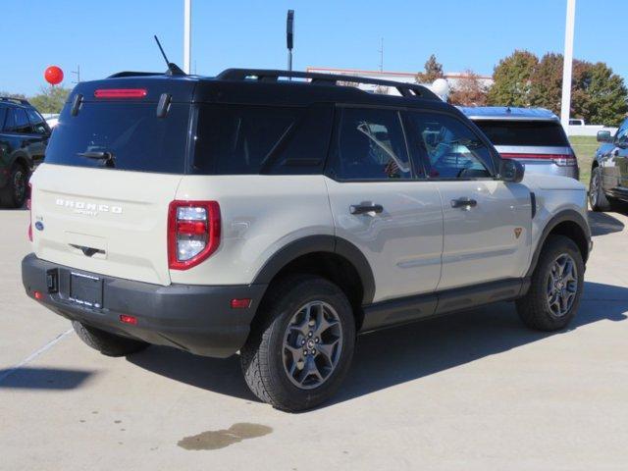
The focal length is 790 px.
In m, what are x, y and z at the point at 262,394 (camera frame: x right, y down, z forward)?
(-0.29, 0.91, 4.51)

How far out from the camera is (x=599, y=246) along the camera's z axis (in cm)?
1101

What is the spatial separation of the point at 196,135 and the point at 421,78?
69.7 meters

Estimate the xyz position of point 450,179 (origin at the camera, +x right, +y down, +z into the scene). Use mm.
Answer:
(954, -393, 5492)

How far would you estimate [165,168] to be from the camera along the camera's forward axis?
4230mm

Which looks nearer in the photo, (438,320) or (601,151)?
(438,320)

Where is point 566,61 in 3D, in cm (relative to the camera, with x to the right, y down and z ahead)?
(546, -376, 1702)

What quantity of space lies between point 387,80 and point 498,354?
7.31ft

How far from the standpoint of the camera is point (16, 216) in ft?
42.7

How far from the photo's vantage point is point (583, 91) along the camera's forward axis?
7669cm

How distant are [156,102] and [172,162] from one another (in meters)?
0.40

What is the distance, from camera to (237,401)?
15.8 feet

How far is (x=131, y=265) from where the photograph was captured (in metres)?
4.26

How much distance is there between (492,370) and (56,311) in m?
2.95

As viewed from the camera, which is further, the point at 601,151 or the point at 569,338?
the point at 601,151

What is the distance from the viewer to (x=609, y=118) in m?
78.6

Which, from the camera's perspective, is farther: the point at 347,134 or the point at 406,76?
the point at 406,76

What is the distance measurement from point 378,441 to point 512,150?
6.79 metres

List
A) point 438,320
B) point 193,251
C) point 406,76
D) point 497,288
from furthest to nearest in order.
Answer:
point 406,76 → point 438,320 → point 497,288 → point 193,251

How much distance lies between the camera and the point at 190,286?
4.09 meters

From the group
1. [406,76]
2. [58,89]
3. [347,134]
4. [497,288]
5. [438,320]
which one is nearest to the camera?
[347,134]

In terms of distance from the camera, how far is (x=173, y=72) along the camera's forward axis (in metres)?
4.91

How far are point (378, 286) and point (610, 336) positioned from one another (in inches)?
104
